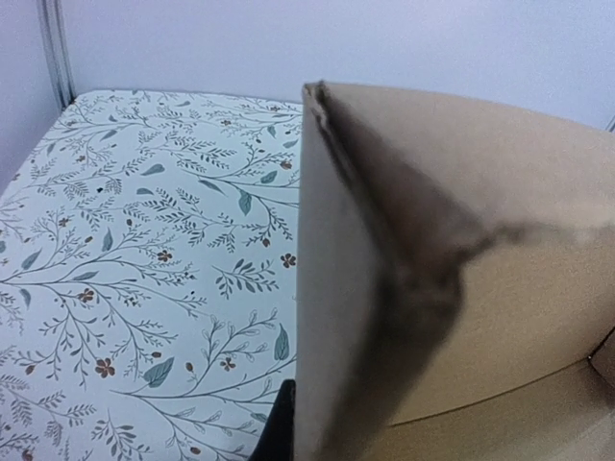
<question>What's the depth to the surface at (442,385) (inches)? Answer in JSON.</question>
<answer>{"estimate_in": 6.0}</answer>
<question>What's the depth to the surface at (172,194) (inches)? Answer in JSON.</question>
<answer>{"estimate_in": 14.3}</answer>
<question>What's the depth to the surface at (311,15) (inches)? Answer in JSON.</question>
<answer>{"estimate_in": 16.9}</answer>
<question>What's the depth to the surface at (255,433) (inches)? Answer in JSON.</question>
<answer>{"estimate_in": 8.8}</answer>
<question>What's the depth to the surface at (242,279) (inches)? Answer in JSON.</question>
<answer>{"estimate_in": 12.3}</answer>
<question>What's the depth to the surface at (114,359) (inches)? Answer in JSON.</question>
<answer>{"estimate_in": 9.2}</answer>
